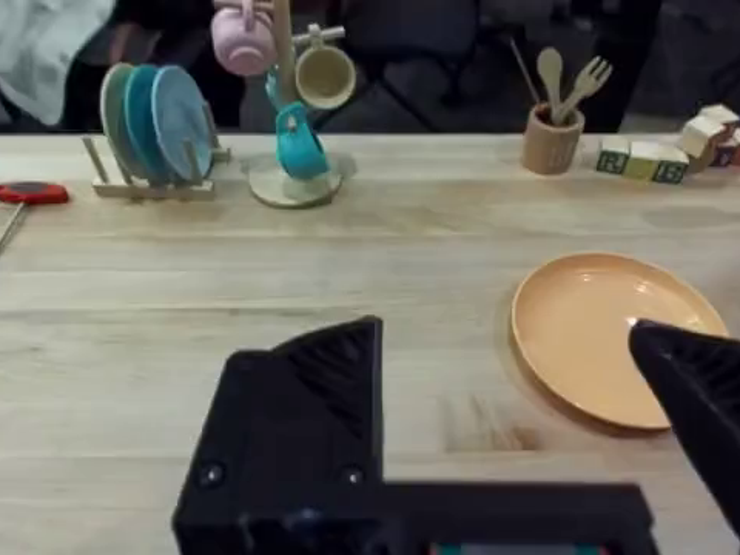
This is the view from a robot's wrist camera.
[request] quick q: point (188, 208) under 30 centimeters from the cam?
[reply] no
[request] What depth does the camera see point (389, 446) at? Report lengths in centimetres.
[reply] Around 42.2 centimeters.
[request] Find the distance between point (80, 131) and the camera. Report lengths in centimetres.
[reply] That's 121.2 centimeters.
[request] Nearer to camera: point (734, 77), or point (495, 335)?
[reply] Point (495, 335), I think.
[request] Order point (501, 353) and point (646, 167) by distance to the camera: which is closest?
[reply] That would be point (501, 353).
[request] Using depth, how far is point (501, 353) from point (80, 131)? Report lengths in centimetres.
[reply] Looks like 110.2 centimeters.
